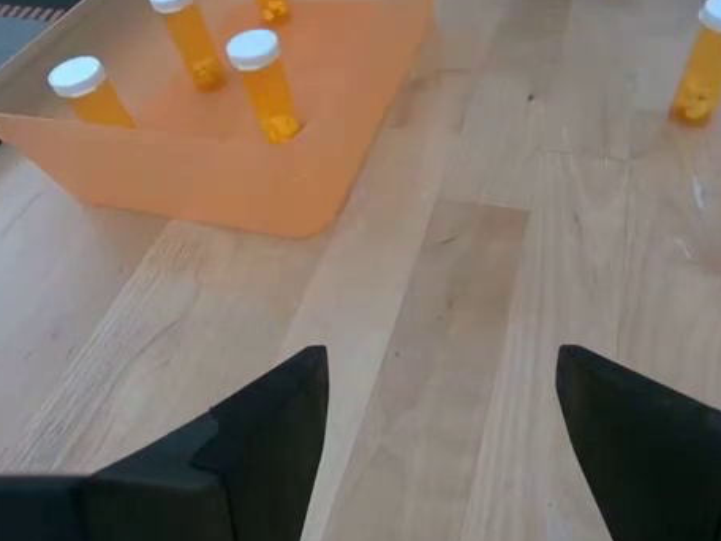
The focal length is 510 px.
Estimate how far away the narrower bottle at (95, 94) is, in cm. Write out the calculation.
Physical size: about 2.2 cm
Endpoints: (72, 108), (110, 87)
Size in pixels = sqrt((110 - 72)^2 + (108 - 87)^2) = 43 px
Distance = focal length * physical size / size in pixels = 510 * 2.2 / 43 = 26.1 cm
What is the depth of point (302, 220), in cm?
24.9
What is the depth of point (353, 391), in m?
0.211
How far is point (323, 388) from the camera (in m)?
0.100
